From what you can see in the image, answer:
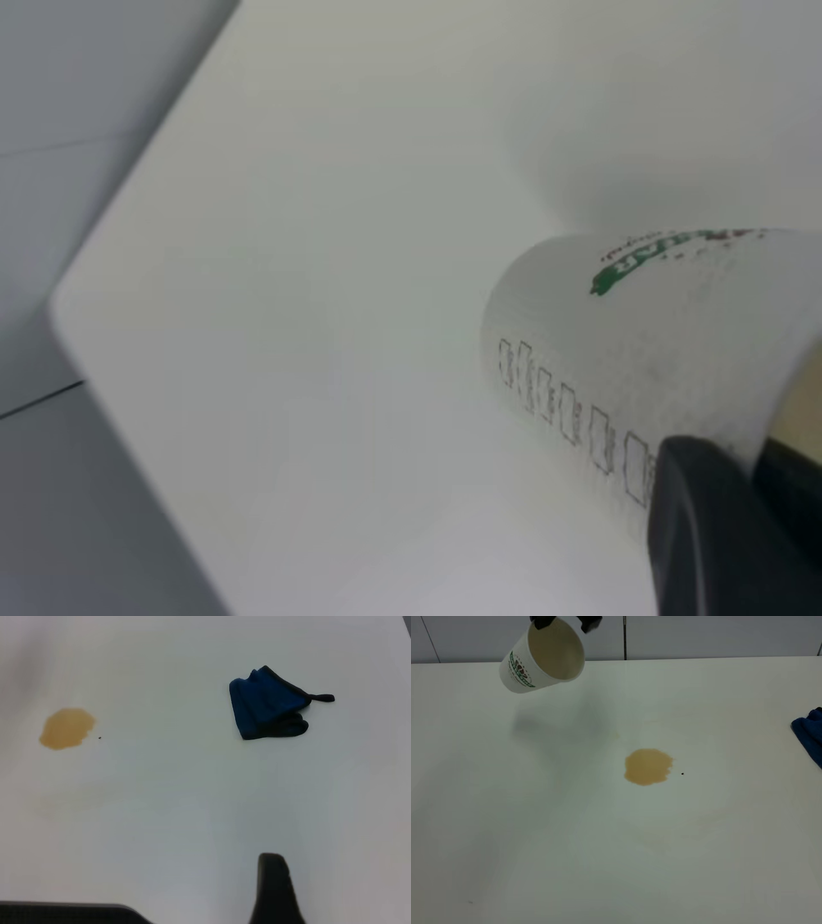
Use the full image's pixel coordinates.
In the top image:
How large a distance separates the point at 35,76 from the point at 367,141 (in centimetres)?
19.2

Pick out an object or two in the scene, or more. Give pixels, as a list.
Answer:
- cup (640,348)

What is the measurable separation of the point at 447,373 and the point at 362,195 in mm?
108

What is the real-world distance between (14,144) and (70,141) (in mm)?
35

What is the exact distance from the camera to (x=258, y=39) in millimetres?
434

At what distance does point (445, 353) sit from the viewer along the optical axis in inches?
17.02

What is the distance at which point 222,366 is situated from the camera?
536 millimetres

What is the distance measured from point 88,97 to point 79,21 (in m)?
0.06

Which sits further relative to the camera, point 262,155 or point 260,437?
point 260,437

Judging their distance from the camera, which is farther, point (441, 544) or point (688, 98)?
point (441, 544)

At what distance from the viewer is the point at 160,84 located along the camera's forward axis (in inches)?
19.42

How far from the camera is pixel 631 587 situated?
413 mm

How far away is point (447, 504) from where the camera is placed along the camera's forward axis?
46.4 cm

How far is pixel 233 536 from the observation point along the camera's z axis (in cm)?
58.4

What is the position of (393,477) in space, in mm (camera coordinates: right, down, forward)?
(-16, 99, 481)

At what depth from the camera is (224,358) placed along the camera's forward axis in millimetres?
531

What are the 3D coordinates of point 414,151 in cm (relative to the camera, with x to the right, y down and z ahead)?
(-0.3, -8.6, 40.3)

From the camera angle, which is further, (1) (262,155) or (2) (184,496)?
(2) (184,496)
